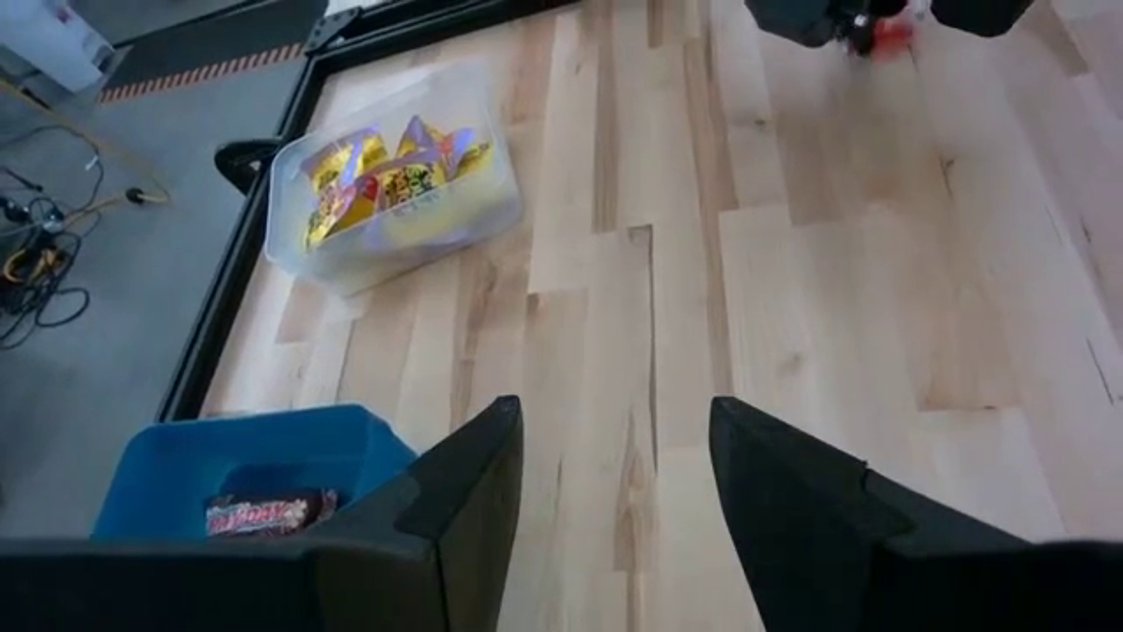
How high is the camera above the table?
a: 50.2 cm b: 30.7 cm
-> b
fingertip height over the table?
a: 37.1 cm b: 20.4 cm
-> b
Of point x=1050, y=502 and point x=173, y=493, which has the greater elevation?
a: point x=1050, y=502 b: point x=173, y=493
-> b
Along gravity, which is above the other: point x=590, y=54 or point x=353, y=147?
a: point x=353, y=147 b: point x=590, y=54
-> a
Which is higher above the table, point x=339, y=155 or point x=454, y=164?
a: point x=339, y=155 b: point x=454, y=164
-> a
